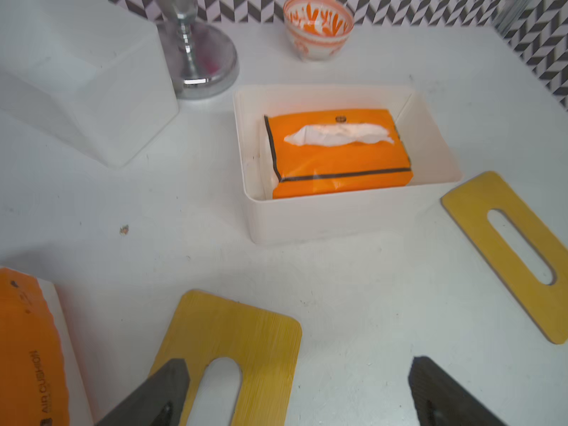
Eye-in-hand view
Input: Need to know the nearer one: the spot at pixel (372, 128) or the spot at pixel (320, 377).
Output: spot at pixel (320, 377)
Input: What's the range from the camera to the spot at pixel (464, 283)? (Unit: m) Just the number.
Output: 0.285
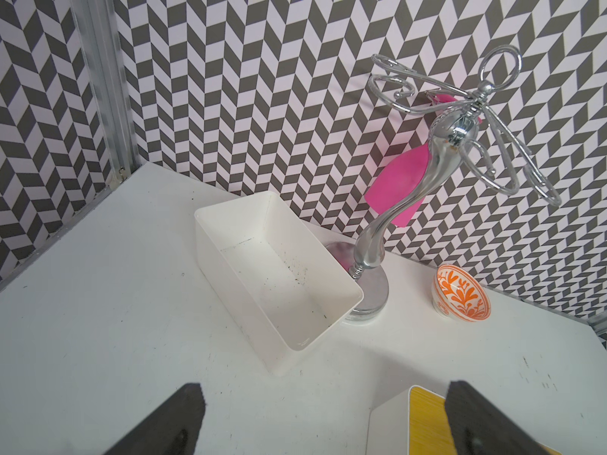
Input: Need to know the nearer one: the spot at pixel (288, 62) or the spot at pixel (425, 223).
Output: spot at pixel (288, 62)
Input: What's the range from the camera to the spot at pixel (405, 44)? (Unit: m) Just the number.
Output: 0.354
